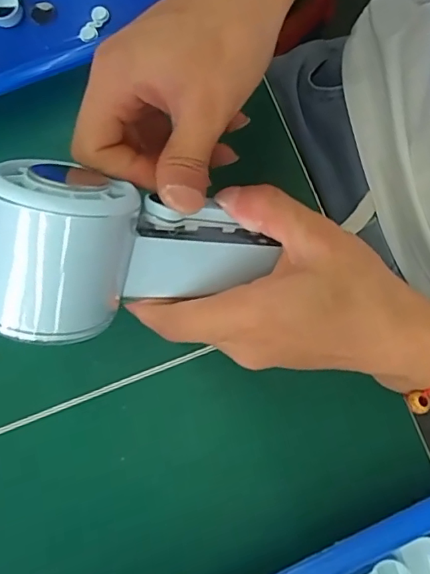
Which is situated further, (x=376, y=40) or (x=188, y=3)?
(x=376, y=40)

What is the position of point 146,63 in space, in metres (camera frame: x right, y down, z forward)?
(-0.027, -0.089, 0.192)

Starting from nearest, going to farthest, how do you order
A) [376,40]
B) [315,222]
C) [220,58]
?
[220,58]
[315,222]
[376,40]

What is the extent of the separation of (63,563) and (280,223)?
0.641ft

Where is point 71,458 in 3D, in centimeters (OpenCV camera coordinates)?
(-7.1, 8.2, 28.2)

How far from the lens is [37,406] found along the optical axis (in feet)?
0.93

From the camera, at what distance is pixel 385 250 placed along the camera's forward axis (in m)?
0.35

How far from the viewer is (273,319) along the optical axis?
0.711ft

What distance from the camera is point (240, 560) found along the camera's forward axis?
27.0cm

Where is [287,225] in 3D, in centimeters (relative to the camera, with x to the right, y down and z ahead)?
(3.2, -2.8, 21.8)

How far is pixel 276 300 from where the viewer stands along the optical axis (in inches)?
8.47

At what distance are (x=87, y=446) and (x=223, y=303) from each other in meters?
0.12

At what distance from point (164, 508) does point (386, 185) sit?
23.5 centimetres

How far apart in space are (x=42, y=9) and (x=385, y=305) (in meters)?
0.27

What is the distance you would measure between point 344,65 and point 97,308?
0.971ft

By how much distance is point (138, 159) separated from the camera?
21.6 centimetres

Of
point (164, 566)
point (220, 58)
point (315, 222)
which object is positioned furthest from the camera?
point (164, 566)

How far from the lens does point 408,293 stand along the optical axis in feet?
0.77

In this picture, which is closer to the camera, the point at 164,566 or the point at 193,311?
the point at 193,311

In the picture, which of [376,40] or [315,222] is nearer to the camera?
[315,222]

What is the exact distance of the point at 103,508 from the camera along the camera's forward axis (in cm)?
28.2

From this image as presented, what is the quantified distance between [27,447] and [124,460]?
49mm

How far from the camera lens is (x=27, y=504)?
0.28m
